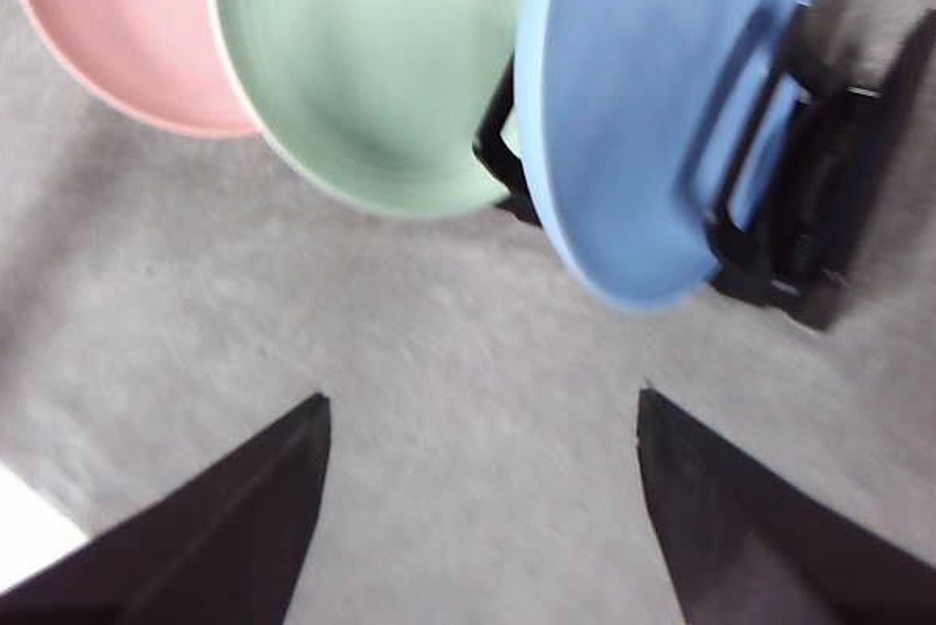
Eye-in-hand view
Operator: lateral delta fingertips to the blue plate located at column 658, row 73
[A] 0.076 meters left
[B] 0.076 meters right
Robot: B
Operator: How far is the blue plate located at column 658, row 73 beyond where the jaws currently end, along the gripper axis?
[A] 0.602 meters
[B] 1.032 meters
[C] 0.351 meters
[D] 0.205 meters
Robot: D
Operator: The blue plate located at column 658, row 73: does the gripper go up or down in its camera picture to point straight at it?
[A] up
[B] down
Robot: A
